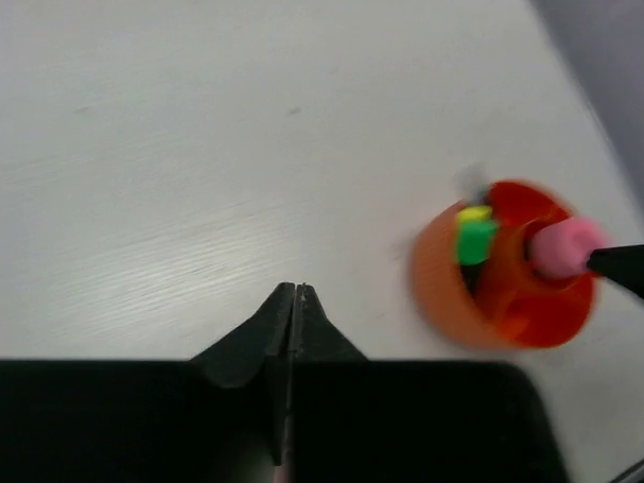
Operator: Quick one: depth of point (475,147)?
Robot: approx. 0.500 m
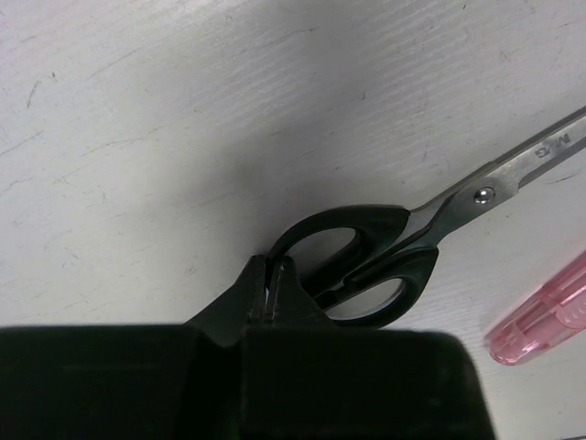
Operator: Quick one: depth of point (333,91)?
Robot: approx. 0.111 m
